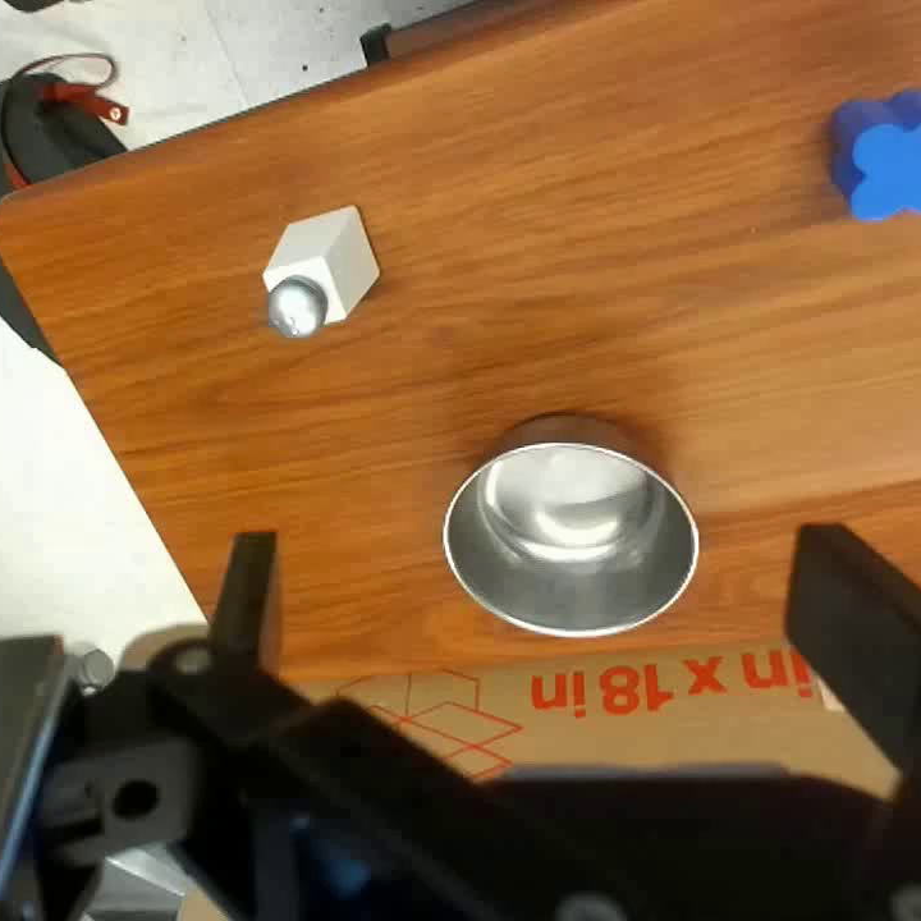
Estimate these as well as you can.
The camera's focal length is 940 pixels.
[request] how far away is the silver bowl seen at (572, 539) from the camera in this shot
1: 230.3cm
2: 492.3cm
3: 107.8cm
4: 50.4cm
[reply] 4
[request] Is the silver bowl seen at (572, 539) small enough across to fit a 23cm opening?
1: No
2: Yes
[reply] 2
